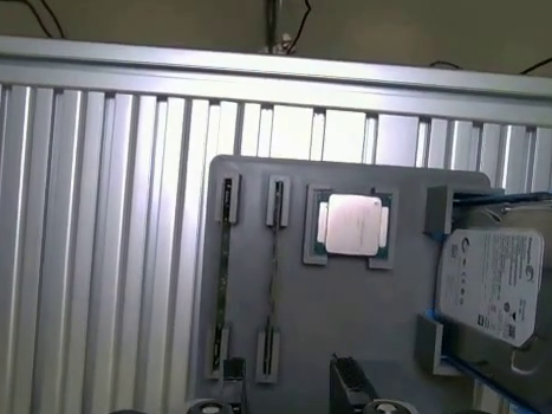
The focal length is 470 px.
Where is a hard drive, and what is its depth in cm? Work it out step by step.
Location: (536, 324)
Opposite edges: (520, 403), (538, 201)
Size in the image = sqrt((538 - 520)^2 + (403 - 201)^2) = 203 px
True size ≈ 10.1 cm
Distance = focal length * true size / size in the image = 470 * 10.1 / 203 = 23.4 cm
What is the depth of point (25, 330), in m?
0.357
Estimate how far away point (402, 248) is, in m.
0.341
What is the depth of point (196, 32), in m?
1.199
